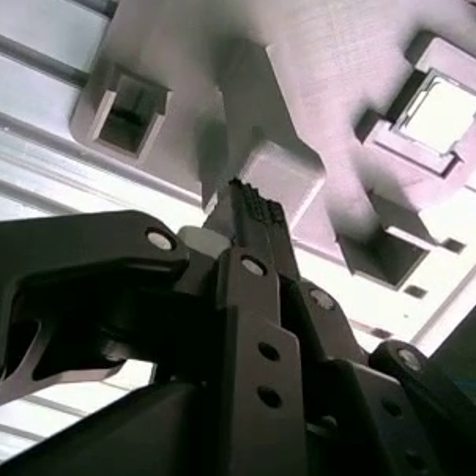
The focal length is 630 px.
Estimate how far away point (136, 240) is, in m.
0.12
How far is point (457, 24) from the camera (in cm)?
31.4
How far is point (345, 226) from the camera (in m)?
0.38
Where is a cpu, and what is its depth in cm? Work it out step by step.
Location: (442, 111)
Edges: (422, 144), (454, 85)
Apparent size = √((454 - 422)² + (144 - 85)²) = 67 px
Real size ≈ 3.4 cm
Distance = focal length × real size / apparent size = 630 × 3.4 / 67 = 32.0 cm
